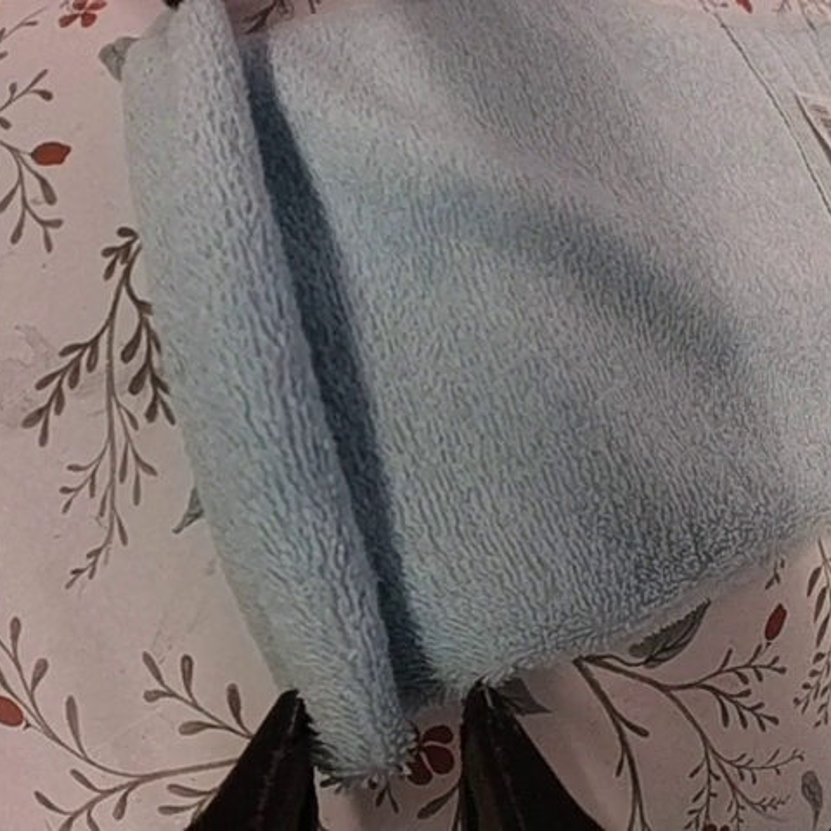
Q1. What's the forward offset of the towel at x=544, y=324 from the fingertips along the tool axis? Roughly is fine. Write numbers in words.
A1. Five centimetres

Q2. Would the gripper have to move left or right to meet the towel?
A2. Right

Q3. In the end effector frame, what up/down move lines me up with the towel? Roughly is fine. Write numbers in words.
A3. Up: five centimetres

